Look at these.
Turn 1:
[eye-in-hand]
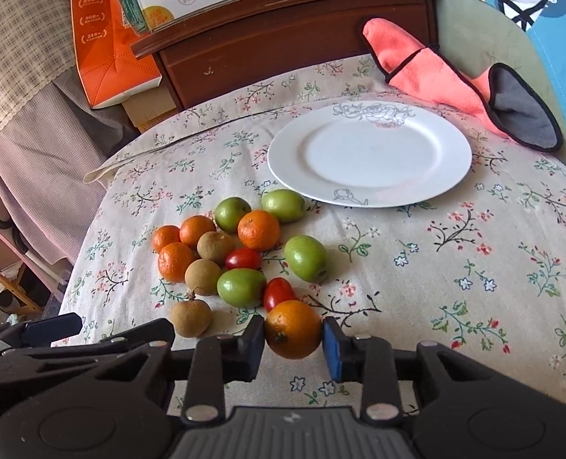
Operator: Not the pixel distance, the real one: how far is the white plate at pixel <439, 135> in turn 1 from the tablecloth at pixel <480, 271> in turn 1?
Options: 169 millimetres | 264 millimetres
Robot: 169 millimetres
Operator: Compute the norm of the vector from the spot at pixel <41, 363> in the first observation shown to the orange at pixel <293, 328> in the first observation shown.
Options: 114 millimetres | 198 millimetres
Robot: 114 millimetres
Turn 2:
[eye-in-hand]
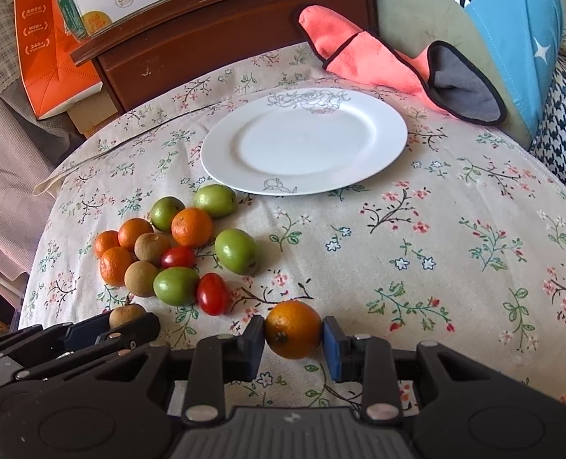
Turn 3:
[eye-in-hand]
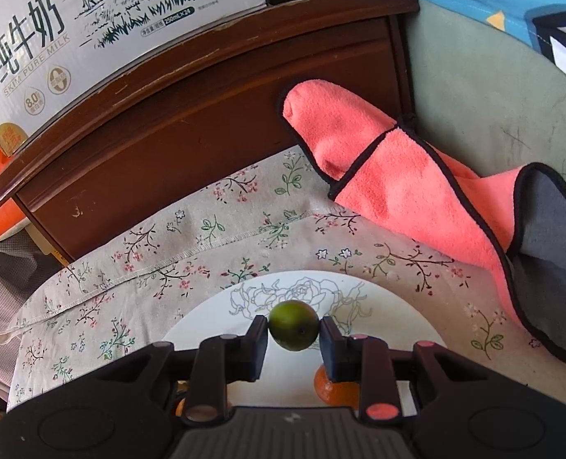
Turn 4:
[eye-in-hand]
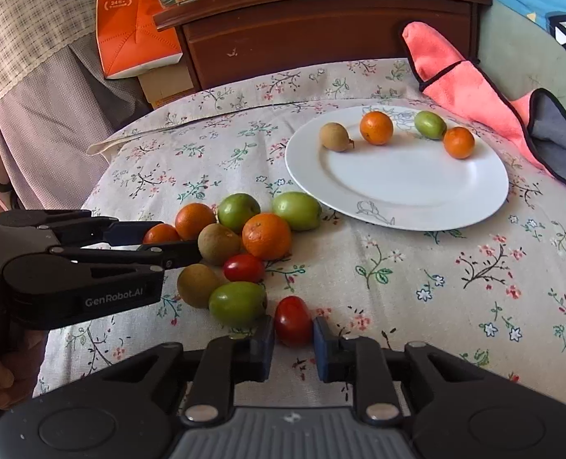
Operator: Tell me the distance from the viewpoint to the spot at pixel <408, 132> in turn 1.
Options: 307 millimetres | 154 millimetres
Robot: 307 millimetres
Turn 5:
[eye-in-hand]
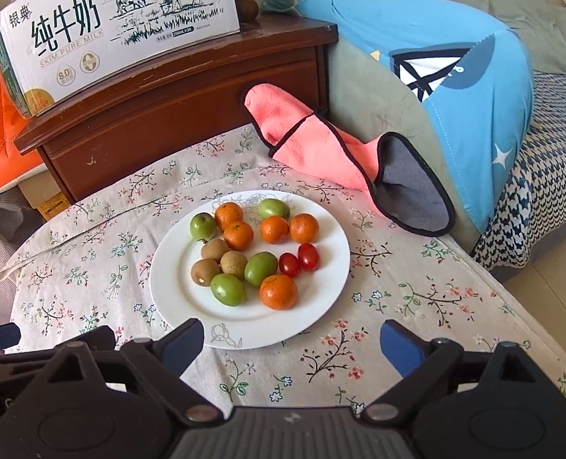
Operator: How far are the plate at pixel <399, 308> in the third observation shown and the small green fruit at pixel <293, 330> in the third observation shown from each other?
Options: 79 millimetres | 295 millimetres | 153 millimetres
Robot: 79 millimetres
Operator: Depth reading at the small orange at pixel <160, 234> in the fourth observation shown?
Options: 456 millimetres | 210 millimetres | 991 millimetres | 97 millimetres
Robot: 210 millimetres
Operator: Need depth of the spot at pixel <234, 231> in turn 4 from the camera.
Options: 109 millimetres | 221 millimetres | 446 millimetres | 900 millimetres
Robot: 221 millimetres
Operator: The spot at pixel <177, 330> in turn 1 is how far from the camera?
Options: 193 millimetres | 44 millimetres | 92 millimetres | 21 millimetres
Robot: 193 millimetres
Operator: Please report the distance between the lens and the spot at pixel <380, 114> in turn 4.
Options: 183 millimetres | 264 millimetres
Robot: 264 millimetres
